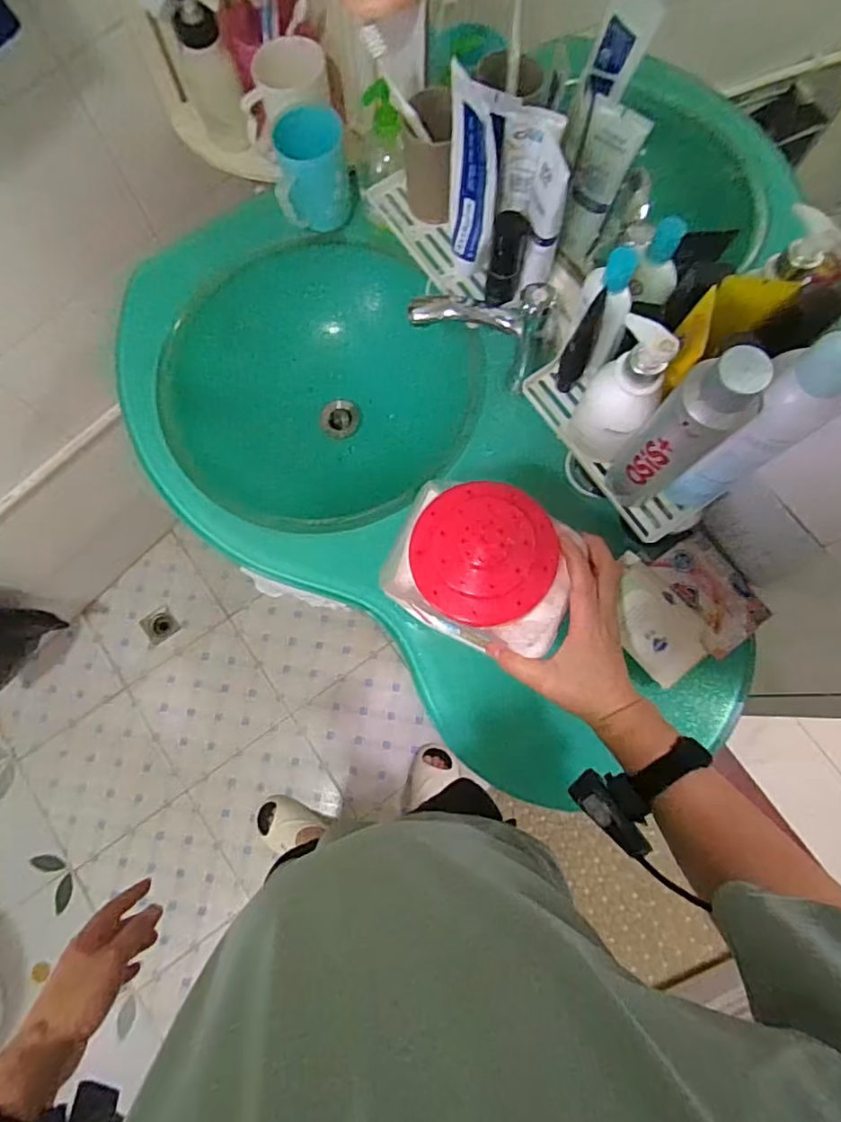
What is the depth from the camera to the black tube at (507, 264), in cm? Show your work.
Edges: (514, 210), (499, 307)
Actual size across the view: about 9.9 cm
Size in pixels = sqrt((514 - 499)^2 + (307 - 210)^2) = 98 px
Focal length: about 570 px
Distance from the camera = focal length * actual size / size in pixels = 570 * 9.9 / 98 = 57.6 cm
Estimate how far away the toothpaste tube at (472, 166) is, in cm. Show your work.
Edges: (468, 73), (467, 275)
Actual size across the view: about 19.1 cm
Size in pixels = sqrt((468 - 467)^2 + (275 - 73)^2) = 202 px
Distance from the camera = focal length * actual size / size in pixels = 570 * 19.1 / 202 = 53.9 cm
